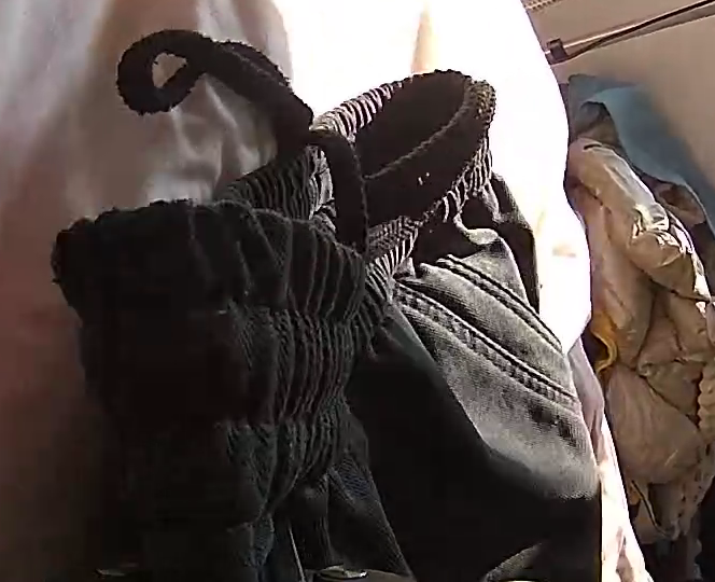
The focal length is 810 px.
[INFO] pixel (146, 231) distance from lens (centimeters): 9.7
[INFO] nearer to lens (pixel (320, 93) / pixel (196, 148)): pixel (196, 148)
[INFO] d(pixel (270, 92), pixel (612, 389)) (centimeters): 125.5
